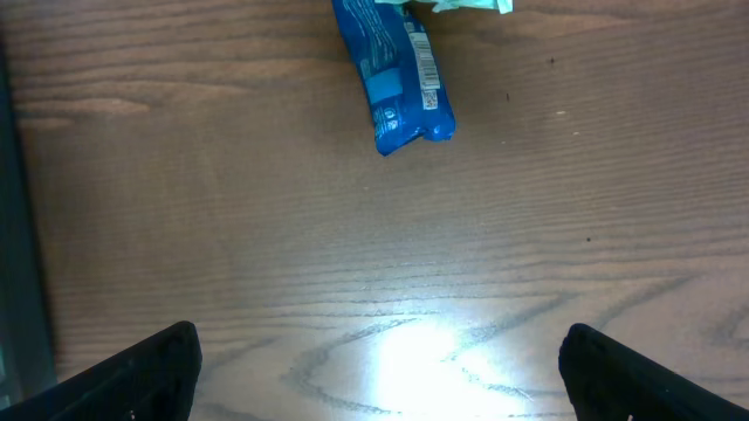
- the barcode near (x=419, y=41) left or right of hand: right
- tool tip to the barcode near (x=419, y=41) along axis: 7.2 in
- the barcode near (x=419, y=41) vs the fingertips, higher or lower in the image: higher
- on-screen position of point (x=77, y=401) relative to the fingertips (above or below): below
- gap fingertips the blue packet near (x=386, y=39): 7.7 in
